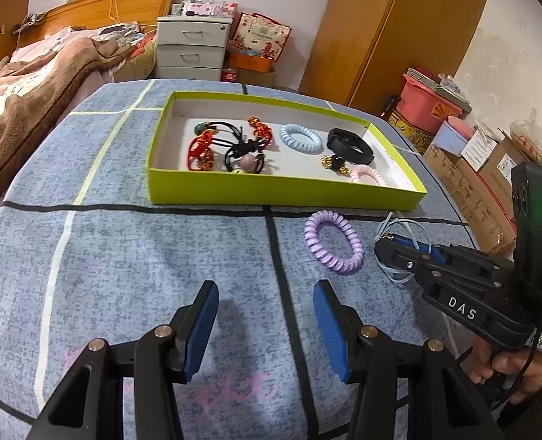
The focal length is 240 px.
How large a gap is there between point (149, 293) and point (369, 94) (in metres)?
1.183

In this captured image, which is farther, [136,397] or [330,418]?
[330,418]

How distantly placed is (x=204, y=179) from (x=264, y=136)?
104 mm

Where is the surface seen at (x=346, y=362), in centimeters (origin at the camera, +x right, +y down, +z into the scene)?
(2.5, 4.7, 6.5)

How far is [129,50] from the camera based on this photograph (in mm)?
758

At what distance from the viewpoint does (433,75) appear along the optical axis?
2.416 ft

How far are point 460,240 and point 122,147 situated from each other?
419 millimetres

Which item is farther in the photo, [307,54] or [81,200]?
[307,54]

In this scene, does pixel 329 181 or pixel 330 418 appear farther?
pixel 329 181

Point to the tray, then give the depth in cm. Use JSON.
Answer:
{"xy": [280, 191], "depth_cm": 17.6}

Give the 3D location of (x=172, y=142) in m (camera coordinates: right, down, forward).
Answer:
(-0.097, -0.077, 0.210)

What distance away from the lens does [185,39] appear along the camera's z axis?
2.936 ft

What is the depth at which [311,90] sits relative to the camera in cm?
140.6

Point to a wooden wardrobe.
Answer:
(402, 27)

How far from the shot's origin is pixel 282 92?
364 mm

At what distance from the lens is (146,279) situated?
12.5 centimetres

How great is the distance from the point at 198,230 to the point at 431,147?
810mm

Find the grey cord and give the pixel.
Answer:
[408,225]

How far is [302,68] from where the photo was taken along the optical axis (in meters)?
1.532

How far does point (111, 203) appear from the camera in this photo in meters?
0.148
